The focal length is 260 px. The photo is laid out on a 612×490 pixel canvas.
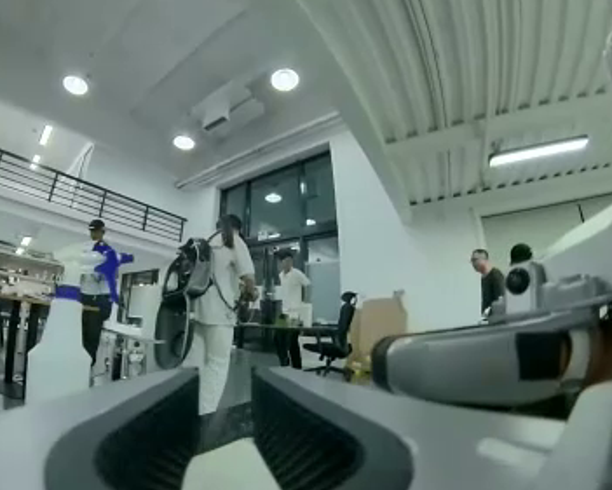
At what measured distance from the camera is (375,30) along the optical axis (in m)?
1.541

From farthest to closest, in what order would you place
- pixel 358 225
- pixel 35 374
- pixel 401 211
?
1. pixel 358 225
2. pixel 401 211
3. pixel 35 374

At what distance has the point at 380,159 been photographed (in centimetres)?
263.2

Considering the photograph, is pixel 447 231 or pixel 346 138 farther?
pixel 346 138

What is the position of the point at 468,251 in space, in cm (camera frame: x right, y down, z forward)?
(248.6, 10.3, 395.6)

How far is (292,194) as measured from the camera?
602.4 centimetres

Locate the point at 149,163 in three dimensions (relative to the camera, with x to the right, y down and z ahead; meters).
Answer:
(-4.070, -2.252, 5.962)

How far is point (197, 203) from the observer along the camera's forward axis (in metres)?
6.794

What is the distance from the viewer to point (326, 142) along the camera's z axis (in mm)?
5408

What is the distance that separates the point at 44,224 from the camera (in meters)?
3.348

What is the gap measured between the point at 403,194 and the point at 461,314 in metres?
1.989

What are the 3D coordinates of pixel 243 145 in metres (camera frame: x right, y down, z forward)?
(-1.410, -2.384, 5.899)

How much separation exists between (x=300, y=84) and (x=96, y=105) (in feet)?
15.547

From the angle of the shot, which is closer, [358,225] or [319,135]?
[358,225]

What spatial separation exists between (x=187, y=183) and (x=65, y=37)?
456.6cm

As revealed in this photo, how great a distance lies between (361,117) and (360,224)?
2.843 m

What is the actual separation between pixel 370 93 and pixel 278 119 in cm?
396.6

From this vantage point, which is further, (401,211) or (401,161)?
(401,211)

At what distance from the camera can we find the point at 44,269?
12.482ft

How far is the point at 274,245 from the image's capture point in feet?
19.428

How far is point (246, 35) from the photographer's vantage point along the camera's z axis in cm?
384.1

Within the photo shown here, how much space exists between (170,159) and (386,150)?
599.9 centimetres

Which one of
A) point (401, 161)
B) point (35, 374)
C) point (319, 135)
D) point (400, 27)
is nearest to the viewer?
point (35, 374)
